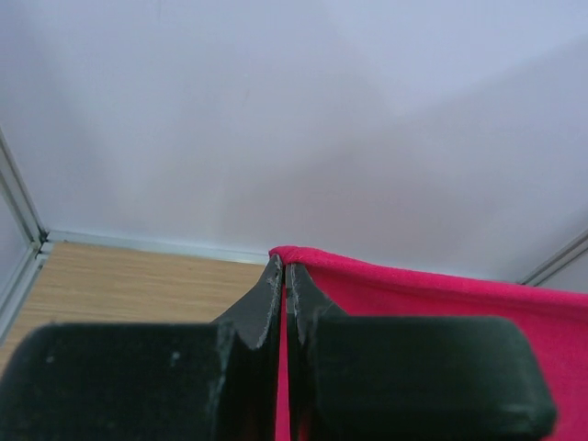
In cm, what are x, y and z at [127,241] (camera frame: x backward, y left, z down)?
(-78.6, 36.7, 4.1)

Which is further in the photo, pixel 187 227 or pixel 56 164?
pixel 187 227

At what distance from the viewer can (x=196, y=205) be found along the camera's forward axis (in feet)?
2.360

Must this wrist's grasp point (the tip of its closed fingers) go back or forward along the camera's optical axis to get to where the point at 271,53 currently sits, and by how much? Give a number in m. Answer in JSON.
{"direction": "forward", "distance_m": 0.354}

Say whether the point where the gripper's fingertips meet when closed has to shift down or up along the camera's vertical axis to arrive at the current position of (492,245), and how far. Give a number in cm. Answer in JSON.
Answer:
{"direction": "down", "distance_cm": 3.7}

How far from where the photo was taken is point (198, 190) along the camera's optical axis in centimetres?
69.2

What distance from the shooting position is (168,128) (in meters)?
0.586

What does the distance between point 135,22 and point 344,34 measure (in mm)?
276

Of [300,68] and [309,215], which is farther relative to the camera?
[309,215]

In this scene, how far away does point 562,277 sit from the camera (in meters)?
0.885

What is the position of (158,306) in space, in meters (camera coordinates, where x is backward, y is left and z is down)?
(-0.709, 0.269, 0.165)

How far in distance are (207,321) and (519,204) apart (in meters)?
0.683

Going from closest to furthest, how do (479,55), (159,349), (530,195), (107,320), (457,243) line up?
(159,349) → (479,55) → (107,320) → (530,195) → (457,243)

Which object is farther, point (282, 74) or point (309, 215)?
point (309, 215)

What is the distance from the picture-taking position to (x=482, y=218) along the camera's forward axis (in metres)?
0.773

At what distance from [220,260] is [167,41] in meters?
0.466

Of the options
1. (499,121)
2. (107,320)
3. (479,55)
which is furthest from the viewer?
(107,320)

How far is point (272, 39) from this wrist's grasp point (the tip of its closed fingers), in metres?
0.433

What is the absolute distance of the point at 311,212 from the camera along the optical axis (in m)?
0.744

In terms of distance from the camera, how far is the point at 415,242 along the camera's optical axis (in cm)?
82.9

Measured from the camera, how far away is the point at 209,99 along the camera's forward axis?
0.552 meters

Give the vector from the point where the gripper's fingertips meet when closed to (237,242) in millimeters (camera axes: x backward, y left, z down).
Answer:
(-661, 125, 26)

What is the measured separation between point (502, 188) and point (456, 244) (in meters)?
0.181

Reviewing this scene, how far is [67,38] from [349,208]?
1.762ft

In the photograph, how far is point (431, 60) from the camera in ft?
1.693

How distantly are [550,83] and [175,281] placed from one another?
754mm

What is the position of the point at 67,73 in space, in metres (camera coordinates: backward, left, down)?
(-0.513, 0.327, -0.214)
